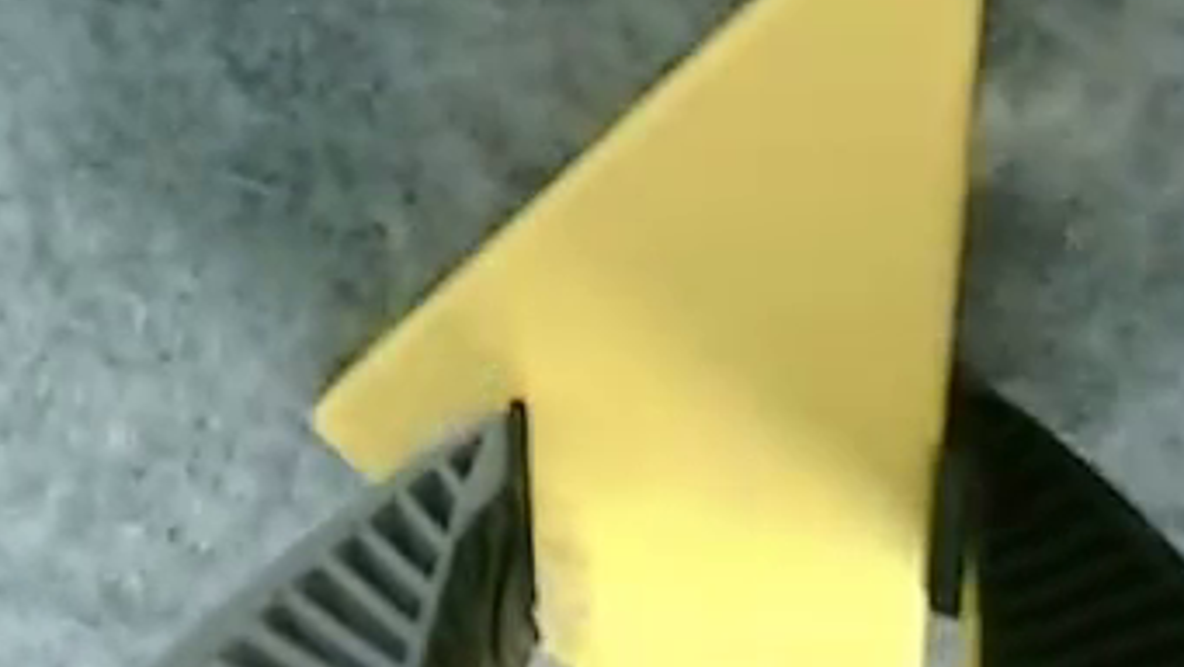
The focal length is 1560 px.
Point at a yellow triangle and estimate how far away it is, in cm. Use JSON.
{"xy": [713, 317], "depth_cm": 12.2}
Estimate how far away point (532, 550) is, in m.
0.12
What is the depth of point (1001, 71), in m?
0.12
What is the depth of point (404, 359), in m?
0.13
